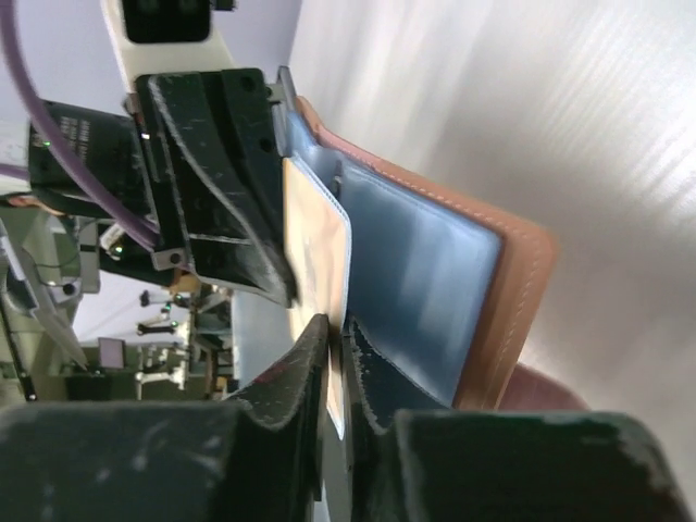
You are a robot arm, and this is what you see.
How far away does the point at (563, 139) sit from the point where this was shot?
15.8 cm

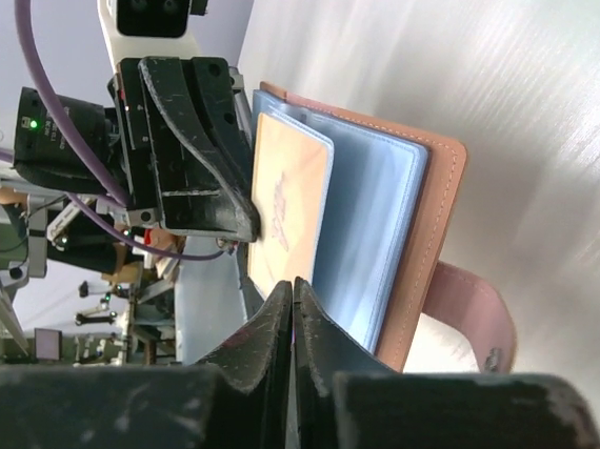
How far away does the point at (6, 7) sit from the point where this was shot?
60.9 cm

